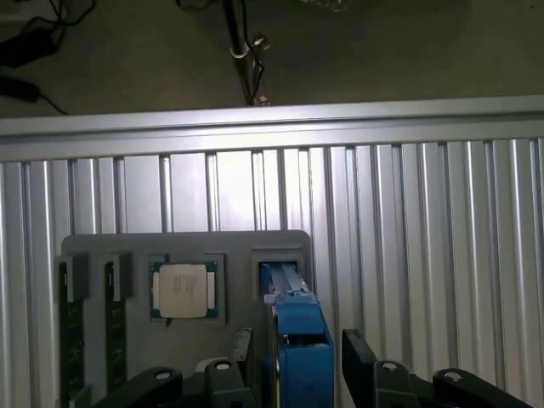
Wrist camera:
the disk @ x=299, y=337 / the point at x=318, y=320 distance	1.1 cm.
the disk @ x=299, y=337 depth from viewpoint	12.4 cm.
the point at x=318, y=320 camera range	11.9 cm.
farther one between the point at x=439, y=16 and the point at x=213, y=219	The point at x=439, y=16.
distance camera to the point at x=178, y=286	25.6 cm.
